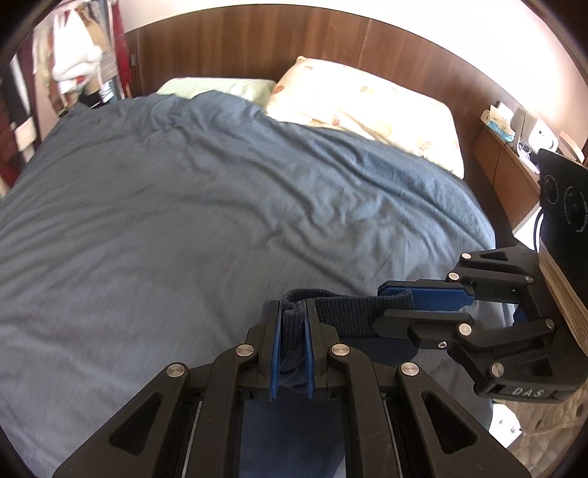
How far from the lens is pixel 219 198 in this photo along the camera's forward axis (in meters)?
0.399

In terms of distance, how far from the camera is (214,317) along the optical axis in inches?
11.15

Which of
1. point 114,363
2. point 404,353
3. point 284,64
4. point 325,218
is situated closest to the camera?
point 404,353

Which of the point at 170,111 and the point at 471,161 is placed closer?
the point at 170,111

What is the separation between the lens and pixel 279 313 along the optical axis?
0.321ft

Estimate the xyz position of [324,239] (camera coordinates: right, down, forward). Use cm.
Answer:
(5.6, -1.9, 38.1)

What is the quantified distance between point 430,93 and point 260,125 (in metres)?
0.678

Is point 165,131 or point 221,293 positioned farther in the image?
point 165,131

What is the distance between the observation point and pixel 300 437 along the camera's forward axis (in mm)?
203

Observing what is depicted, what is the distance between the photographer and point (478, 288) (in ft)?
0.309

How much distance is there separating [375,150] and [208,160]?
398 mm

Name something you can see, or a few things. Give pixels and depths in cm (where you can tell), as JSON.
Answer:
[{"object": "wrinkled blue duvet", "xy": [221, 206], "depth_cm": 39.2}, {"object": "nightstand", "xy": [511, 147]}, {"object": "dark navy pants", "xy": [349, 313], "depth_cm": 11.1}, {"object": "wooden headboard", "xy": [294, 44]}]

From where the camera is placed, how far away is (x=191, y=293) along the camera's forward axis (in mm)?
295

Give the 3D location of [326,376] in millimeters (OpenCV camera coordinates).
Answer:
(11, 40, 64)

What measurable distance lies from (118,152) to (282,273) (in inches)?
22.46

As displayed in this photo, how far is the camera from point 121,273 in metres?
0.287

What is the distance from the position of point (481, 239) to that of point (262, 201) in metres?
0.513

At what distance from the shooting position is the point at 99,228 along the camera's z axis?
0.322 metres
